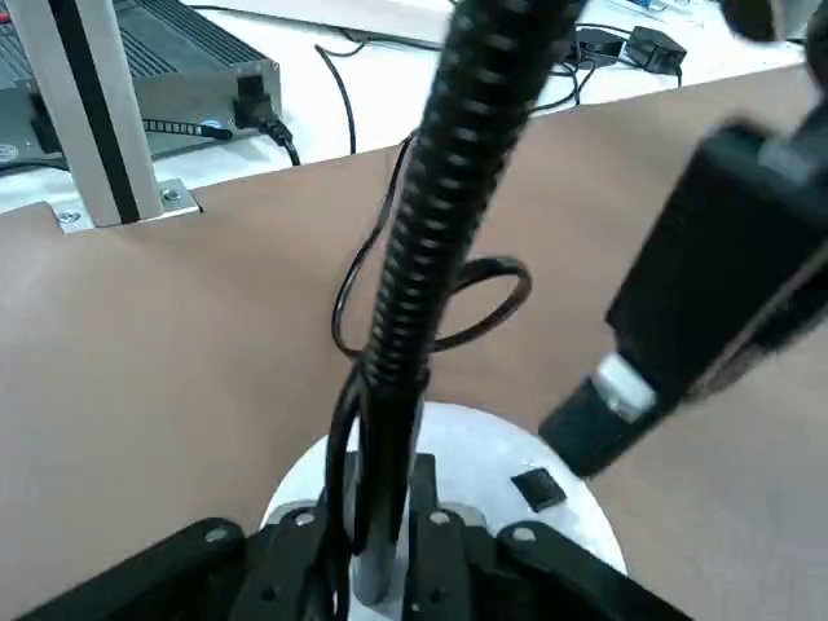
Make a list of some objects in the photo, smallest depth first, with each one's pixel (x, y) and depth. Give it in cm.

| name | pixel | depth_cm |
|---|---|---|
| white round plate | [478, 453] | 21.4 |
| grey metal power supply | [184, 67] | 37.5 |
| black power adapter | [652, 51] | 72.8 |
| black power adapter | [600, 45] | 74.0 |

